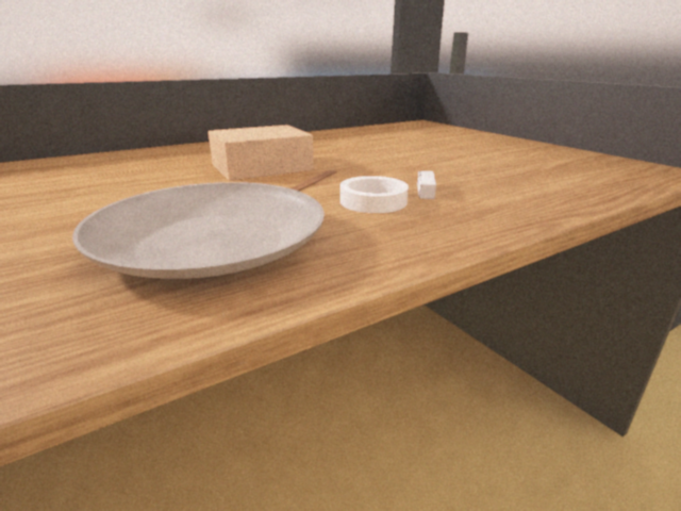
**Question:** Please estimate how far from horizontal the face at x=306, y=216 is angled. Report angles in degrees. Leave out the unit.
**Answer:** 34

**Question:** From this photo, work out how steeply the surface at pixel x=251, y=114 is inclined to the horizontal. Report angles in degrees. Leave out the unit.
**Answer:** 90

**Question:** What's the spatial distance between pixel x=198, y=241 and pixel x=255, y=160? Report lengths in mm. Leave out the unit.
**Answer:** 281

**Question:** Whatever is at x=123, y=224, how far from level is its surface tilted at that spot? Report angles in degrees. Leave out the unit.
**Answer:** 28

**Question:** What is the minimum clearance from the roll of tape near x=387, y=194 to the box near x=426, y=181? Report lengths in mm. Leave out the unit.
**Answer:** 23

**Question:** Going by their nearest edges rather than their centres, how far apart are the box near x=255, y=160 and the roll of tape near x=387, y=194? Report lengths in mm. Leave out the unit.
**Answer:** 154

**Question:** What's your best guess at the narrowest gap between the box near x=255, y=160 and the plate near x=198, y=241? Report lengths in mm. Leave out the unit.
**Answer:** 128

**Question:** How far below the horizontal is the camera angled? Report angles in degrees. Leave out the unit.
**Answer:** 26

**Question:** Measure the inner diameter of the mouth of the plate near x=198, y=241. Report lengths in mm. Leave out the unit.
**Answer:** 249

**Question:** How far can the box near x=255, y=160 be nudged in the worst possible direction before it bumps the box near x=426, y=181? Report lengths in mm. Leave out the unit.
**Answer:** 197

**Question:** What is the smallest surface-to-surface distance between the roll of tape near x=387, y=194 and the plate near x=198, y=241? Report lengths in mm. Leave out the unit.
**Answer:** 69

